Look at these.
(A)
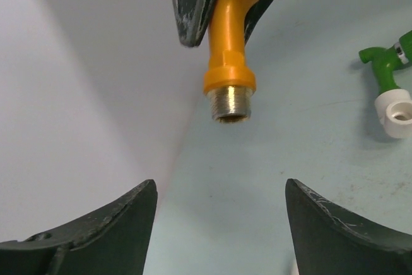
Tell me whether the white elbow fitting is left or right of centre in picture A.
Right.
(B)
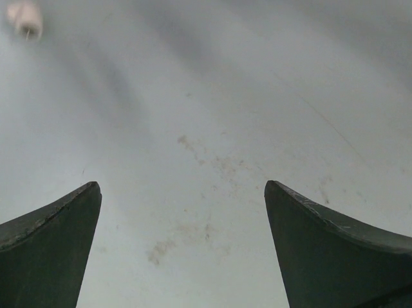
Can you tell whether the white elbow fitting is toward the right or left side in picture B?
Left.
